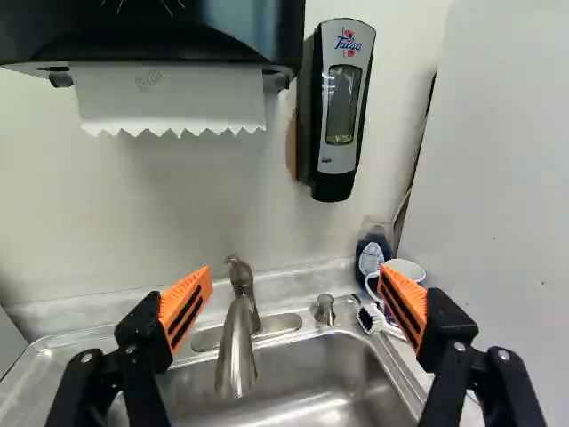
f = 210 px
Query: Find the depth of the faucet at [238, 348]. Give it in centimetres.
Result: 26.6 cm
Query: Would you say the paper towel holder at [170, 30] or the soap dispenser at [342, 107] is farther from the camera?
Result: the soap dispenser
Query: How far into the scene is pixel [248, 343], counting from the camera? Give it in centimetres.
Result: 28.0 cm
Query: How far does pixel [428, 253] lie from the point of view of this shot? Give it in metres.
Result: 0.475 m
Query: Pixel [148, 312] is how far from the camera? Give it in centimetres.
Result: 11.5 cm
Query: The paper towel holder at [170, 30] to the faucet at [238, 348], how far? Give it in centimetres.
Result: 34.3 cm
